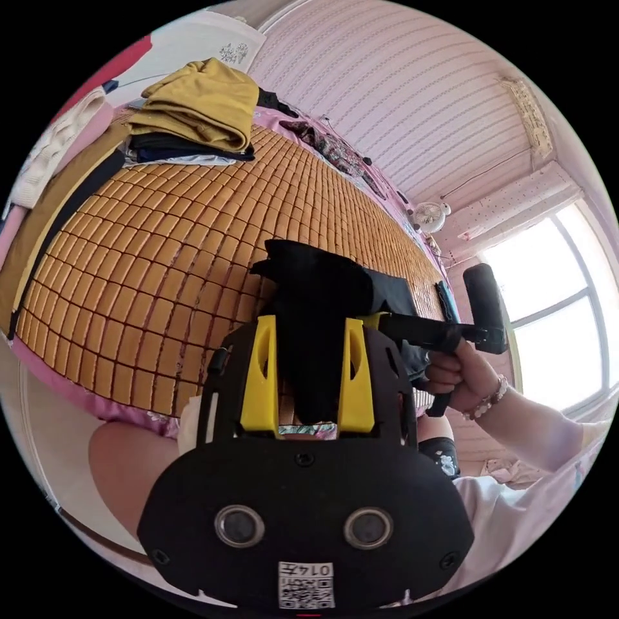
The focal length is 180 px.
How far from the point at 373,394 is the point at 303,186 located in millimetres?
451

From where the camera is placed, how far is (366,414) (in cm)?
6.4

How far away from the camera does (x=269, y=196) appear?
288 mm

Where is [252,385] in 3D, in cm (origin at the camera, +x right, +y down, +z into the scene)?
(-2.6, 3.0, 7.3)

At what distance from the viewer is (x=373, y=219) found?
1.841ft

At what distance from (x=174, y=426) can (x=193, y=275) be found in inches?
6.34

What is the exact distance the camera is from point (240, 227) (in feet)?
0.75

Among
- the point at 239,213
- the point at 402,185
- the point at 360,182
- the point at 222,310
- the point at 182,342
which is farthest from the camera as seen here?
the point at 402,185

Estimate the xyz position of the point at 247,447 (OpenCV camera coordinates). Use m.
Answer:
(-0.021, 0.042, 0.047)

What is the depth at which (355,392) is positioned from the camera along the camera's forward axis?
7.2 cm

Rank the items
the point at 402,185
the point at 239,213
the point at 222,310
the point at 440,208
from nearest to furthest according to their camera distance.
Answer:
the point at 222,310 → the point at 239,213 → the point at 440,208 → the point at 402,185

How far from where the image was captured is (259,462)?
0.143 feet

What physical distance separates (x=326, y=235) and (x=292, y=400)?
1.029 feet

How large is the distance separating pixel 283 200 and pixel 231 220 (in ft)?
0.45

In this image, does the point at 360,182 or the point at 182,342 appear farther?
the point at 360,182

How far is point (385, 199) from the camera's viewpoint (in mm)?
814

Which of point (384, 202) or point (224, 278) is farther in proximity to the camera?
point (384, 202)

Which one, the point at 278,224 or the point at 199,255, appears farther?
the point at 278,224

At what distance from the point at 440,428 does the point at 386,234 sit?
661 millimetres

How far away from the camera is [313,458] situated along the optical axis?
0.05 meters

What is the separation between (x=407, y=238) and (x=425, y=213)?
48.5 cm

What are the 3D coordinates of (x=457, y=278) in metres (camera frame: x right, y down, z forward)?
(1.524, -0.400, 1.510)

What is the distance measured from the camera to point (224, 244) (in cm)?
20.5
